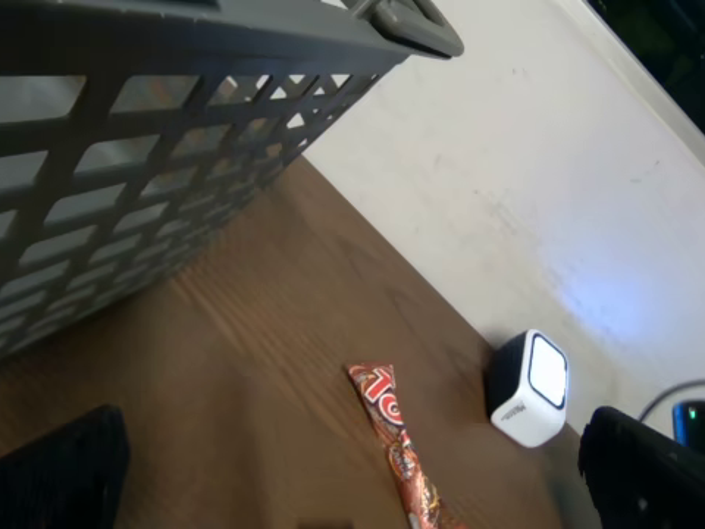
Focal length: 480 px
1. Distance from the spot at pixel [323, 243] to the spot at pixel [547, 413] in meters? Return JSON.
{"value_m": 0.331}
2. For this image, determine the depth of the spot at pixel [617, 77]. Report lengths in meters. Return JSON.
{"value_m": 0.534}
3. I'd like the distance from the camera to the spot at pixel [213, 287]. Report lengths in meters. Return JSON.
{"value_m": 0.411}
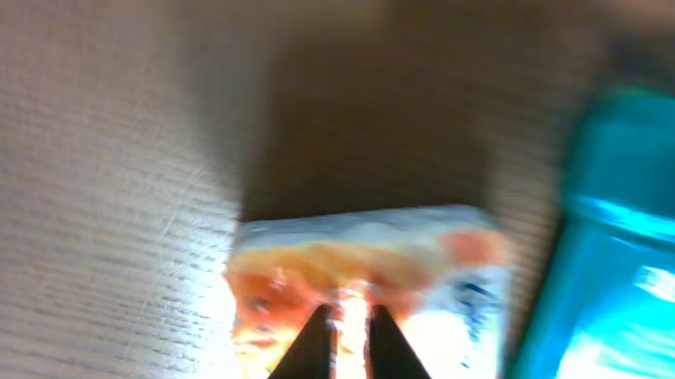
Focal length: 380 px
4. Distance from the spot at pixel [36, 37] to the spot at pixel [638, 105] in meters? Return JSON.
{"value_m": 0.154}
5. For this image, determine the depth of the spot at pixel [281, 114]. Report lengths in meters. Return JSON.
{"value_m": 0.102}
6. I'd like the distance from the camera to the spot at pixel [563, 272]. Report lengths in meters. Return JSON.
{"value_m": 0.105}
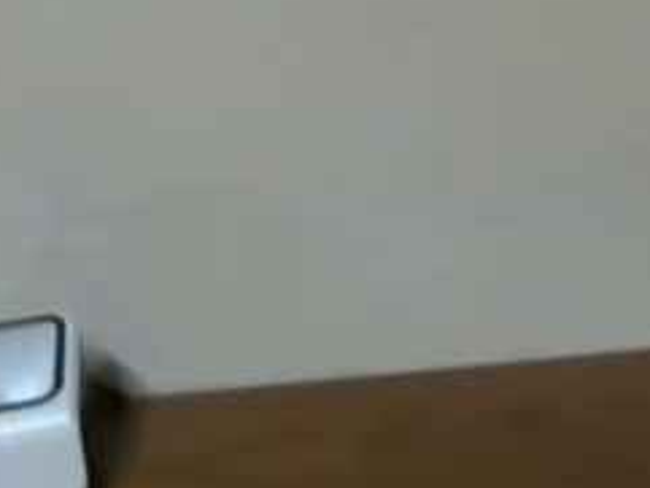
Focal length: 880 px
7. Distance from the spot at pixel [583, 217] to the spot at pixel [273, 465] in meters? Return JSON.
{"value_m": 0.267}
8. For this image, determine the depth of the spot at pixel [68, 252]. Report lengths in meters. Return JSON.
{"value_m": 0.624}
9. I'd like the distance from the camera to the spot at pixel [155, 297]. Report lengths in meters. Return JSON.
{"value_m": 0.629}
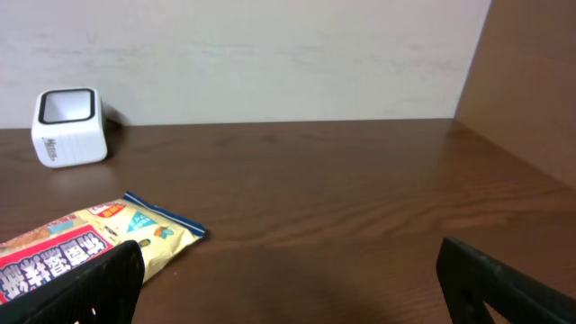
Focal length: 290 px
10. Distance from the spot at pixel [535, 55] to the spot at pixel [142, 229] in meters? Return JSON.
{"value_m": 0.666}
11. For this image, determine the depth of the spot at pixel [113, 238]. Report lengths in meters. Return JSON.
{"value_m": 0.285}
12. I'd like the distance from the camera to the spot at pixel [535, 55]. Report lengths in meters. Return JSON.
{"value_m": 0.502}
